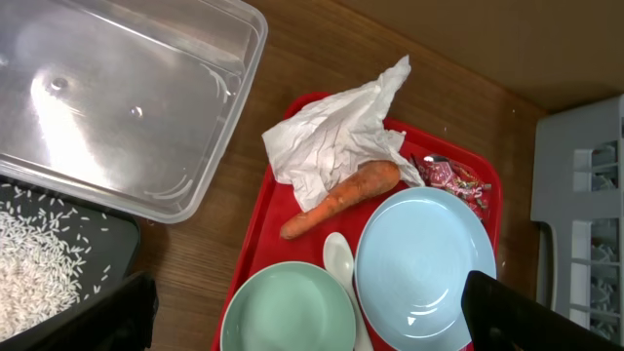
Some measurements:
**When listing objects in order starting from the image's right edge, does the orange carrot come after or before the gripper?**
Before

**On which side should I place a label so it sits over the pale blue plate at pixel (425, 244), right or left?**
Right

**Which direction, right or left, would you tug the pale blue plate at pixel (425, 244) to get it nearer the middle of the image?**
Left

